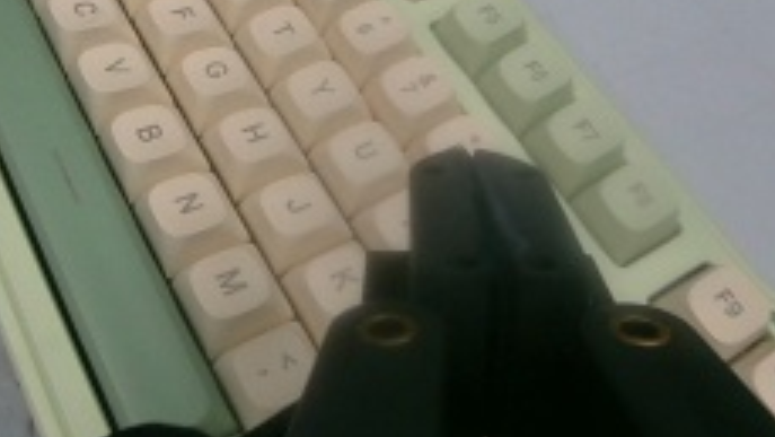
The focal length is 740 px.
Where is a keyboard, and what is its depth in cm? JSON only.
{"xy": [204, 25], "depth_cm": 16.8}
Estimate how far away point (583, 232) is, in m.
0.16
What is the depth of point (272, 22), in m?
0.17
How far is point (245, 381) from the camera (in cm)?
12.8
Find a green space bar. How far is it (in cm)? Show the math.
Pixel: (137, 340)
Opposite edges: (35, 234), (120, 193)
Size in pixels = sqrt((120 - 35)^2 + (234 - 193)^2) = 94 px
Physical size: about 1.7 cm
Distance from the camera = focal length * physical size / size in pixels = 740 * 1.7 / 94 = 13.4 cm
